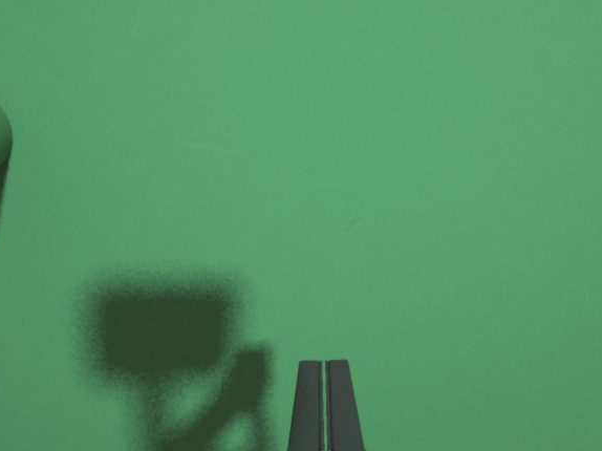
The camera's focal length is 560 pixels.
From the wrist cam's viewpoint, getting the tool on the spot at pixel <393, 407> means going down.
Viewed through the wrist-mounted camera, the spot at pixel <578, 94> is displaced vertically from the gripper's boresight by 5 cm up.
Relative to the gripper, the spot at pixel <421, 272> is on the right.
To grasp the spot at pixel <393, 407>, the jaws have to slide right.
